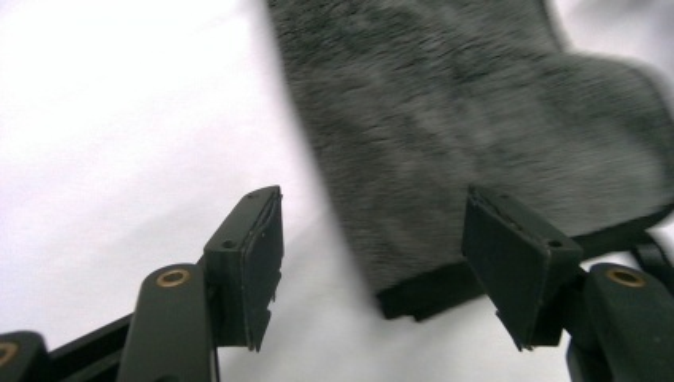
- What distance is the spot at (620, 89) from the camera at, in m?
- approx. 0.150 m
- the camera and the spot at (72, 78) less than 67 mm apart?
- nope
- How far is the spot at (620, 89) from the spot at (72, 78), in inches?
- approx. 9.5 in
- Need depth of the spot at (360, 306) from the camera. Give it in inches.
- approx. 5.3 in
